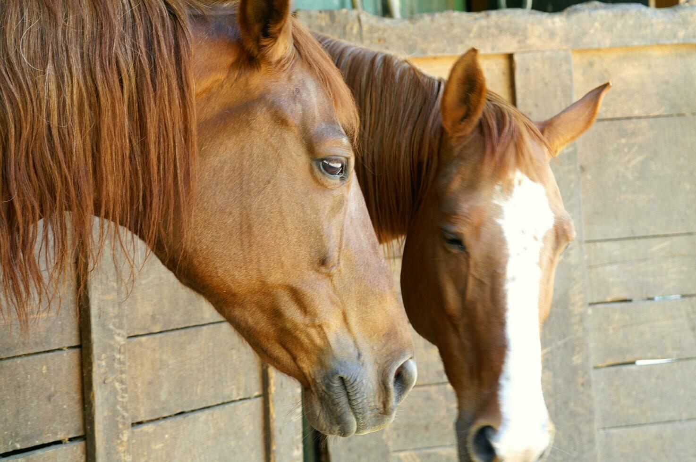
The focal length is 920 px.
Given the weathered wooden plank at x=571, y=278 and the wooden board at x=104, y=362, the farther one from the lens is the weathered wooden plank.
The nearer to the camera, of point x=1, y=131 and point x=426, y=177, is point x=1, y=131.
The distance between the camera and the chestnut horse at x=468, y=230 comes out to 1.5m.
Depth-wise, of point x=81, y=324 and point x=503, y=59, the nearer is point x=81, y=324.
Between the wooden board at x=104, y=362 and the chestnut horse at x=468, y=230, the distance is 0.7m.
